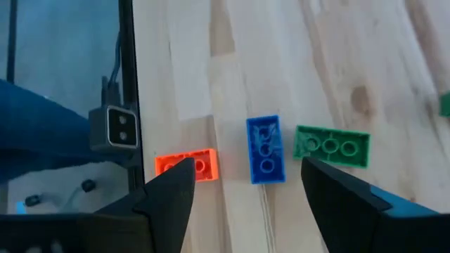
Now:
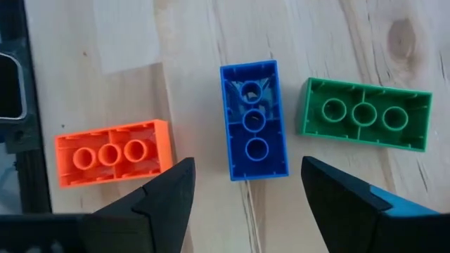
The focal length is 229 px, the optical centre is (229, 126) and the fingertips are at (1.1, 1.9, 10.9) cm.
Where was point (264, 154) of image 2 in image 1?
[271, 169]
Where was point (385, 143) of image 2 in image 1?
[344, 163]
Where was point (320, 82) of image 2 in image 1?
[303, 127]
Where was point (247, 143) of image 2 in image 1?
[261, 162]
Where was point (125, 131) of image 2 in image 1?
[193, 155]
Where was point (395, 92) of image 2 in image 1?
[349, 133]
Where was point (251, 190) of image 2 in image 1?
[266, 192]
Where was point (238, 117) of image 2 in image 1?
[256, 147]
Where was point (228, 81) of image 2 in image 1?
[251, 127]
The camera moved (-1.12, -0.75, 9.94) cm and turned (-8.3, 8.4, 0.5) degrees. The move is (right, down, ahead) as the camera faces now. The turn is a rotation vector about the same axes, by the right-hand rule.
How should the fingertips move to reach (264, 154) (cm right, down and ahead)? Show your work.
Match in image 1: (271, 169)
Lens distortion: small
Corrected for the turn = (271, 169) rotated by (8.3, -8.4, -0.5) degrees = (237, 135)
Parallax in x = 237 − 264 = -27 px
Pixels from centre = 237 − 229 = 8 px
Depth = (focal length × move right − pixels from centre × move ahead) / parallax = (229 × (-1.12) − 8 × 9.94) / (-27) = (-256.48 − 79.52) / (-27) = -336 / (-27) = 12.4 cm
Right of the camera = (x − centre x) × depth / focal length = (264 − 229) × 12.4 / 229 = 1.9 cm
Down from the camera = (y − centre y) × depth / focal length = (154 − 126) × 12.4 / 229 = 1.5 cm
Offset = (right, down, depth) − fingertips = (1.9, 1.5, 12.4) − (1.1, 1.9, 10.9) = (0.8, -0.4, 1.5) cm
Between the fingers? no
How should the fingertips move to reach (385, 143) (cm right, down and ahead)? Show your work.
Match in image 1: (344, 163)
Lens distortion: small
Corrected for the turn = (344, 163) rotated by (8.3, -8.4, -0.5) degrees = (304, 127)
Parallax in x = 304 − 385 = -81 px
Pixels from centre = 304 − 229 = 75 px
Depth = (focal length × move right − pixels from centre × move ahead) / parallax = (229 × (-1.12) − 75 × 9.94) / (-81) = (-256.48 − 745.5) / (-81) = -1001.98 / (-81) = 12.4 cm
Right of the camera = (x − centre x) × depth / focal length = (385 − 229) × 12.4 / 229 = 8.4 cm
Down from the camera = (y − centre y) × depth / focal length = (143 − 126) × 12.4 / 229 = 0.9 cm
Offset = (right, down, depth) − fingertips = (8.4, 0.9, 12.4) − (1.1, 1.9, 10.9) = (7.3, -1.0, 1.5) cm
Between the fingers? no
